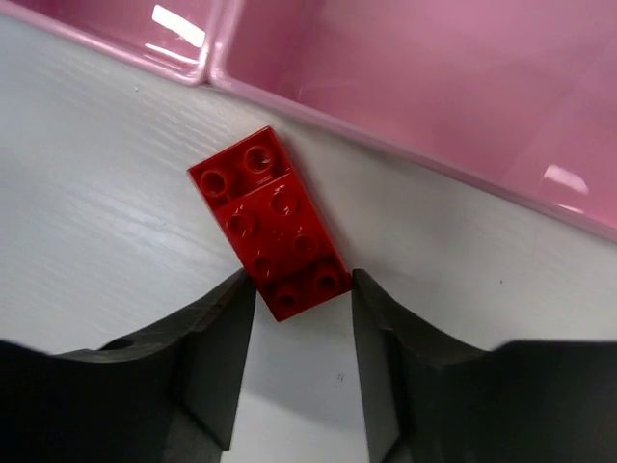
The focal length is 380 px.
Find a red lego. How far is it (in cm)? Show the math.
Pixel: (252, 188)
Opposite edges: (229, 148), (314, 305)
Apparent size = sqrt((314 - 229)^2 + (305 - 148)^2) = 179 px
True size: about 6.3 cm
Distance from the camera = focal length * true size / apparent size = 380 * 6.3 / 179 = 13.4 cm
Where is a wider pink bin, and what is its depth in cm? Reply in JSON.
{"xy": [492, 92], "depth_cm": 13.0}
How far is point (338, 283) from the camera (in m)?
0.135
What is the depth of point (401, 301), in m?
0.157
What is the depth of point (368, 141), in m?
0.135
